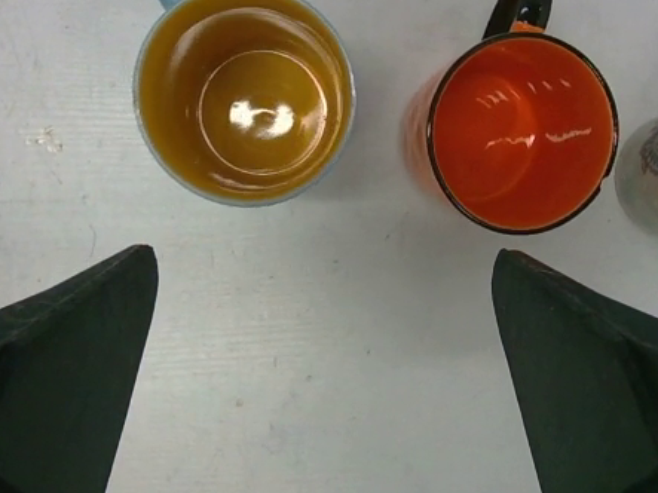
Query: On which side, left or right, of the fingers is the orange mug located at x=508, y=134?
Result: Right for the orange mug located at x=508, y=134.
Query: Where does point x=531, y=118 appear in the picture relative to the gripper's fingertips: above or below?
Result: In the picture, point x=531, y=118 is above the gripper's fingertips.
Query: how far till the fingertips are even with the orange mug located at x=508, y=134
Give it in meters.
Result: Still 0.158 m.
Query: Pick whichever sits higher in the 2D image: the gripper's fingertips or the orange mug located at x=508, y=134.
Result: In the 2D image, the orange mug located at x=508, y=134 appears higher than the gripper's fingertips.
